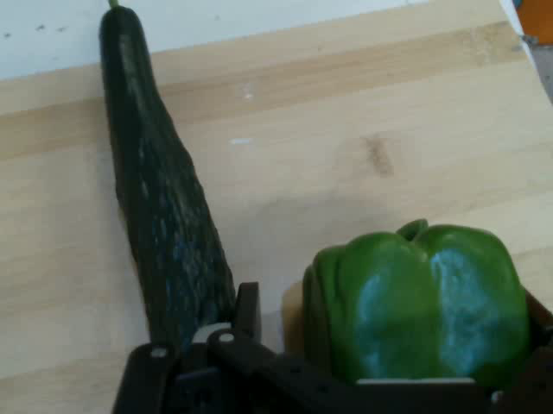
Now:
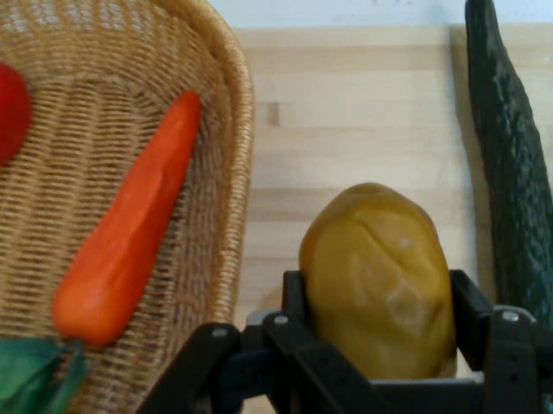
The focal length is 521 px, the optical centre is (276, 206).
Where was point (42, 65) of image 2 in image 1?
out of view
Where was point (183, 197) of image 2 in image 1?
out of view
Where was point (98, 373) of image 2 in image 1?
out of view
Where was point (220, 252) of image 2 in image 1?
out of view
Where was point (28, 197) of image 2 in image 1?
out of view
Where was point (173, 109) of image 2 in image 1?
out of view
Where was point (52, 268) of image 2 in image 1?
out of view
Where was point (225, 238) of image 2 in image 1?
out of view
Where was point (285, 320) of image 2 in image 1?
on the gripper
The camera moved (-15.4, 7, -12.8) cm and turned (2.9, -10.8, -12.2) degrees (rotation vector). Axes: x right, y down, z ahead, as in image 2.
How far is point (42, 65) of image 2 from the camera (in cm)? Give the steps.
In image 1: out of view, so can't triangulate
Depth ≈ 37.3 cm
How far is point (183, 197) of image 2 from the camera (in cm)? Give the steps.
In image 1: out of view, so can't triangulate
Depth ≈ 33.8 cm
